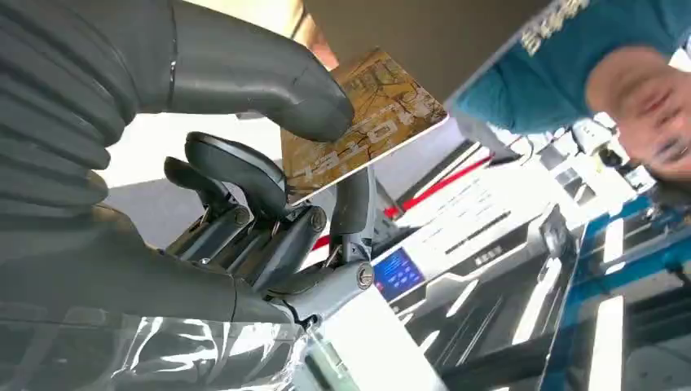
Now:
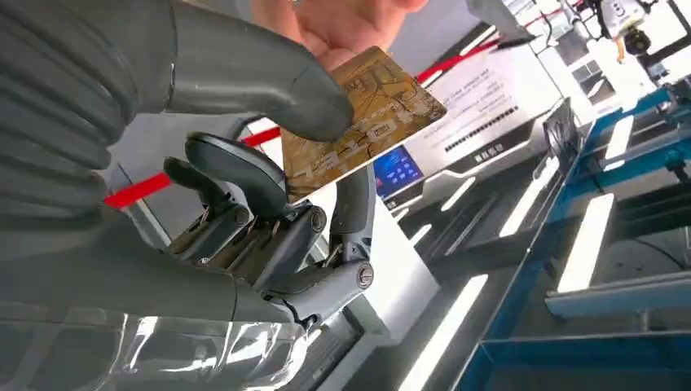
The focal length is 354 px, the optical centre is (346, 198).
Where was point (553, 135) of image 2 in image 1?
[550, 238]
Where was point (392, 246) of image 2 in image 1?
[403, 356]
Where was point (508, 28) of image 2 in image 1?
[497, 148]
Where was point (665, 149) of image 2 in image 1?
[661, 252]
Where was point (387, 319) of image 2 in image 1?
out of view
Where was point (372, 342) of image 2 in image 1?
out of view
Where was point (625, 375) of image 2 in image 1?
out of view
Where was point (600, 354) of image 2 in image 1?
out of view
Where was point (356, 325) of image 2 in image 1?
out of view
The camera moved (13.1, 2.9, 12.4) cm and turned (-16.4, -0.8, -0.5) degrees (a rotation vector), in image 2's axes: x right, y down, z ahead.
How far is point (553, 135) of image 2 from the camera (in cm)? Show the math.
Match in image 1: (550, 238)
Lens distortion: small
Corrected for the turn = (550, 238) rotated by (16.4, 0.8, 0.5) degrees = (558, 138)
Parallax in x = 558 - 553 = 5 px, too small to triangulate
Depth ≈ 429.0 cm
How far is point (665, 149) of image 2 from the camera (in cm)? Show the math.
Match in image 1: (661, 252)
Lens distortion: small
Corrected for the turn = (661, 252) rotated by (16.4, 0.8, 0.5) degrees = (669, 153)
Parallax in x = 669 - 665 = 4 px, too small to triangulate
Depth ≈ 313.3 cm
